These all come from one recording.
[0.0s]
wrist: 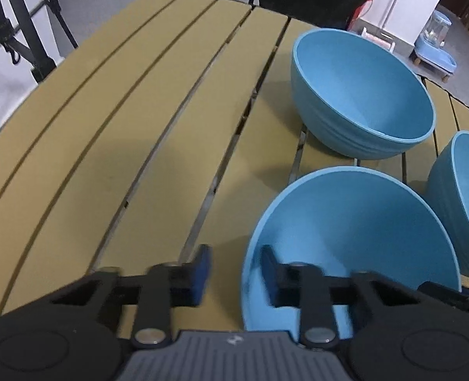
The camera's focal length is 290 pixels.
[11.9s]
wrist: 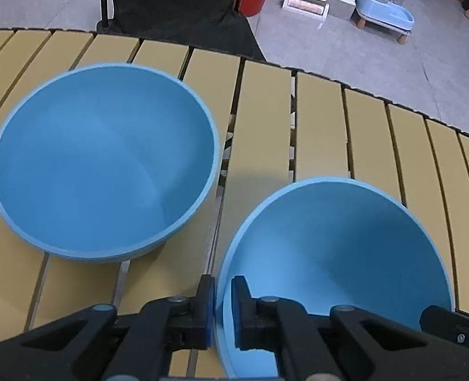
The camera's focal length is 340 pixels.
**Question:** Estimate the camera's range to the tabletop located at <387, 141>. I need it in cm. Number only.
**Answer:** 33.8

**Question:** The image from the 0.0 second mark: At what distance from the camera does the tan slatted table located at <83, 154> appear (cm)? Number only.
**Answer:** 22.9

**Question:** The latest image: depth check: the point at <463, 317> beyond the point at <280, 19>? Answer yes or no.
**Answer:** No

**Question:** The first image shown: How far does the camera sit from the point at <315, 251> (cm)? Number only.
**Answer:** 19.8

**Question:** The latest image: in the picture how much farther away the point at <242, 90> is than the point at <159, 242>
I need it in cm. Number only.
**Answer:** 16.0

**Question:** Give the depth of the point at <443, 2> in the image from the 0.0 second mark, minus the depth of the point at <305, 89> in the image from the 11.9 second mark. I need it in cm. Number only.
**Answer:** 194.9

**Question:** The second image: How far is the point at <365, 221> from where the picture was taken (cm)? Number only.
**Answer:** 19.5

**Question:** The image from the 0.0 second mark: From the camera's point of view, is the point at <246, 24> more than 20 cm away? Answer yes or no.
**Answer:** Yes

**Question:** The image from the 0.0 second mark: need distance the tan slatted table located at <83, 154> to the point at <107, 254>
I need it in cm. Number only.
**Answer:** 9.5

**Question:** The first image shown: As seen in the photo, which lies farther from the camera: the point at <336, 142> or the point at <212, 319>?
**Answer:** point at <336, 142>

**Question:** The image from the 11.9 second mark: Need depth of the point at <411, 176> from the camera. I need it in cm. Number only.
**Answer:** 32.1

